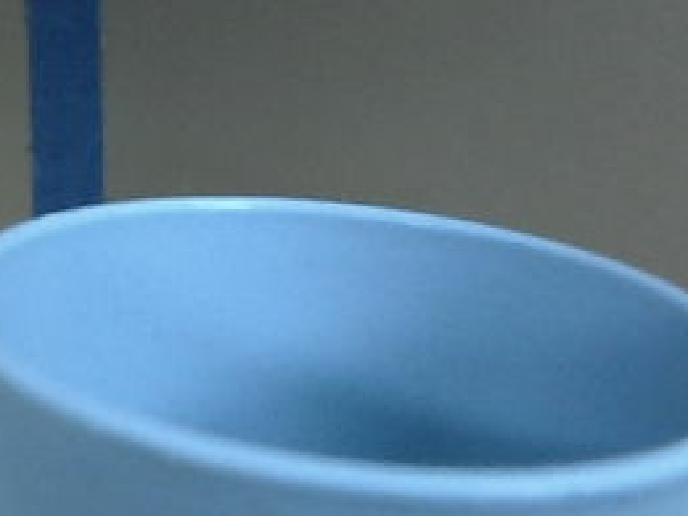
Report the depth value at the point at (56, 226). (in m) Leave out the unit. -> 0.169
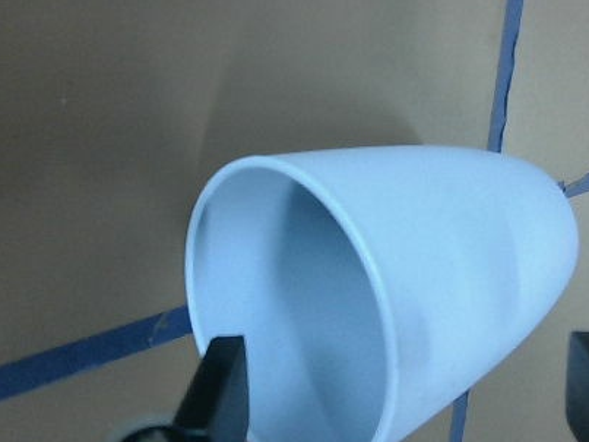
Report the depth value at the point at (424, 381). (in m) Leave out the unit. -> 0.146
